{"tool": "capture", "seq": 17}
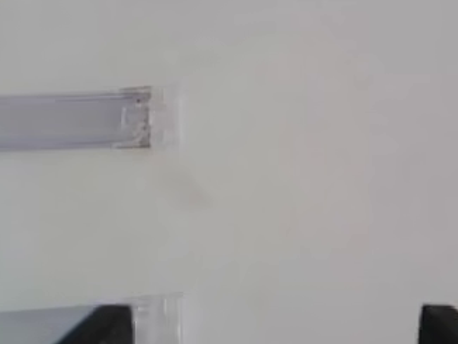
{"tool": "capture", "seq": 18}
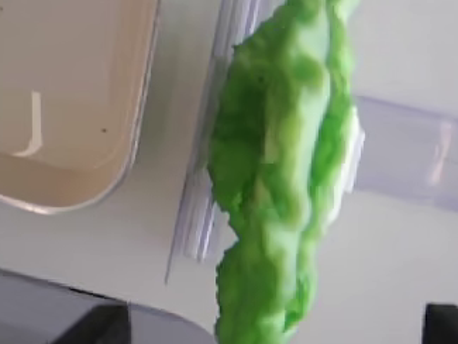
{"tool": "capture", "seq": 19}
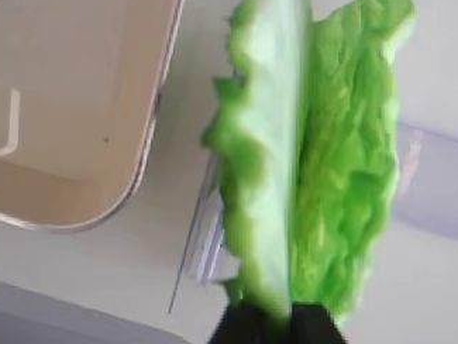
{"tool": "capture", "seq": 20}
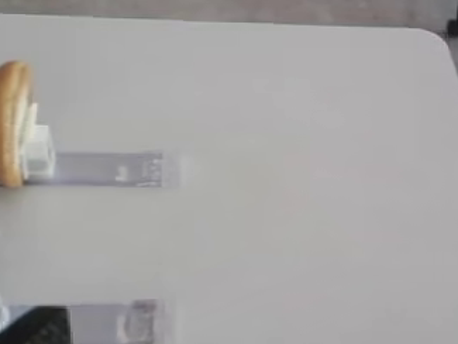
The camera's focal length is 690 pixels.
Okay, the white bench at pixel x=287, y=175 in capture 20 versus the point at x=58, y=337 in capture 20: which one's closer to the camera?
point at x=58, y=337 in capture 20
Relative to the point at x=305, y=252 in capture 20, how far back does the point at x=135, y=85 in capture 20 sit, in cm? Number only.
12.2
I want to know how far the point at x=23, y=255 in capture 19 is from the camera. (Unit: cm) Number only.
25.8
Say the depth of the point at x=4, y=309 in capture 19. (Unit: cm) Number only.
52.4
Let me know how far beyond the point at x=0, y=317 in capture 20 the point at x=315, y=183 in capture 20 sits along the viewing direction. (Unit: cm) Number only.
10.6
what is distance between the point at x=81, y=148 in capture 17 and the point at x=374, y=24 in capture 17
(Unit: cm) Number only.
19.1
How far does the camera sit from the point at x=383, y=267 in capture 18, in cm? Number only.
26.1
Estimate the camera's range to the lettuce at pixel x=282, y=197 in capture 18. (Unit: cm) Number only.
13.0
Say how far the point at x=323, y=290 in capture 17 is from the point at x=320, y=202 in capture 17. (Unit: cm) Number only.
4.9
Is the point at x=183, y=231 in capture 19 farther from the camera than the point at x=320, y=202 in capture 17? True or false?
False.
